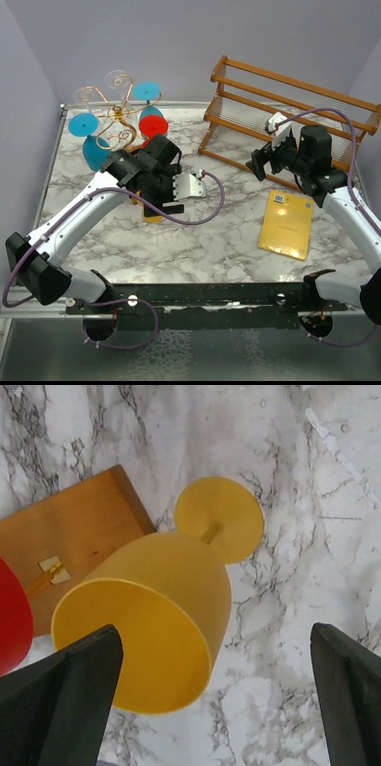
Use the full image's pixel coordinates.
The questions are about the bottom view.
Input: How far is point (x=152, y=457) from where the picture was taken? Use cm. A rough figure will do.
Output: 32 centimeters.
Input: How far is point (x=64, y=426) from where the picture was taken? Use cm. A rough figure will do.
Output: 34 centimeters.
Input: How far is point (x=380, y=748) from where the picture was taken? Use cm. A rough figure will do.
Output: 8 centimeters.
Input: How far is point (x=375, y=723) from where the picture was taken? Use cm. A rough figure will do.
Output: 8 centimeters.
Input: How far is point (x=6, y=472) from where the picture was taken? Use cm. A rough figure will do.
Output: 38 centimeters.
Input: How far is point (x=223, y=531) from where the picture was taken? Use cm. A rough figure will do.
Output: 33 centimeters.
